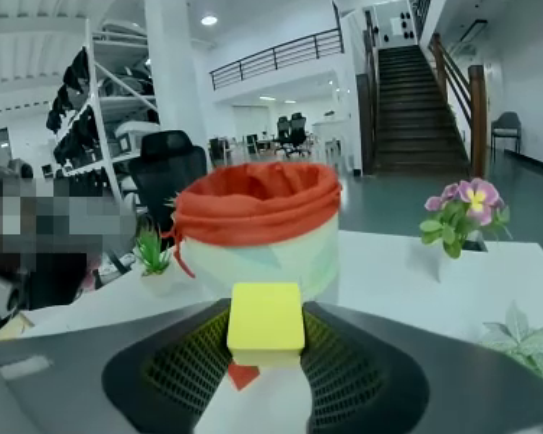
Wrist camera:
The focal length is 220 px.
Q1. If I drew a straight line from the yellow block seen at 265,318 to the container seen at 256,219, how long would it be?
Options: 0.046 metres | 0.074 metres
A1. 0.074 metres

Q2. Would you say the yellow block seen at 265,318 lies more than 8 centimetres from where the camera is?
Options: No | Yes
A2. Yes

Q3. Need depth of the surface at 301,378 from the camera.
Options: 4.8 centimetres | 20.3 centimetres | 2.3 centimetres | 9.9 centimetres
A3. 20.3 centimetres

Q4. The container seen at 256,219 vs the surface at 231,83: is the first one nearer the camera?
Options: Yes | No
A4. Yes

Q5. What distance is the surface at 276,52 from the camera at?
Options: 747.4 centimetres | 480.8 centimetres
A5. 480.8 centimetres

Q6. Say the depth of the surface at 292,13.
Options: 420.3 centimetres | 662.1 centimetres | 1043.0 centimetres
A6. 420.3 centimetres

